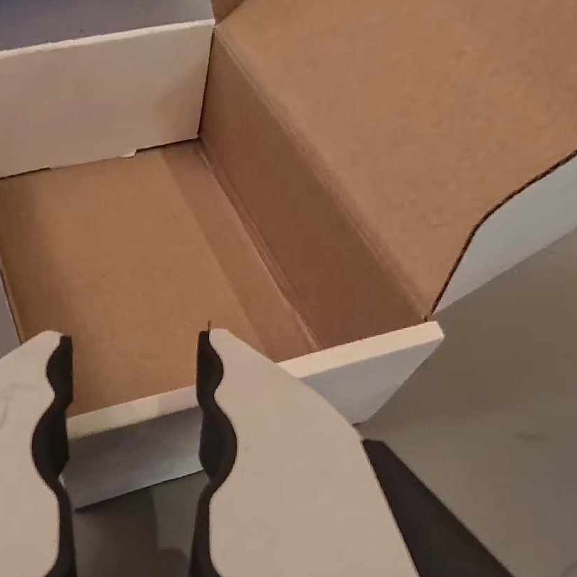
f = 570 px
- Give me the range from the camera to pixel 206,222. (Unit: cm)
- The depth is 24.1 centimetres.
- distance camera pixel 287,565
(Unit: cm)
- Close to 7.0 centimetres.
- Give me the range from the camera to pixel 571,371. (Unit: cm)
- Approximately 23.9 centimetres.
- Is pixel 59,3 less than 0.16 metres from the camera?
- No.
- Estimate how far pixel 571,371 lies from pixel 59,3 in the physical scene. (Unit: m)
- About 0.312 metres.
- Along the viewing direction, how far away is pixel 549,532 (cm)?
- Pixel 549,532 sits about 19.3 centimetres away.
